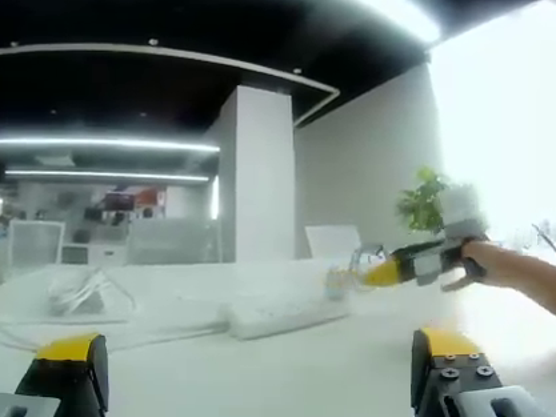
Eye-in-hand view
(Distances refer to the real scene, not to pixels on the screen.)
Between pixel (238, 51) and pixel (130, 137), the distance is 2.614 meters.
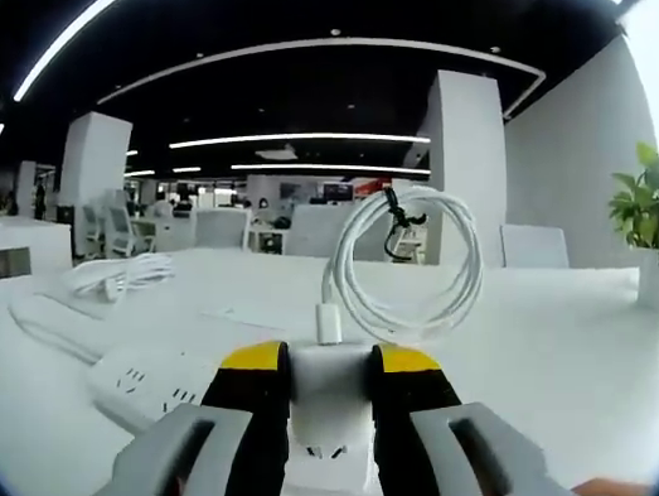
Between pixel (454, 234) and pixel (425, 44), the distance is 1.887 meters.
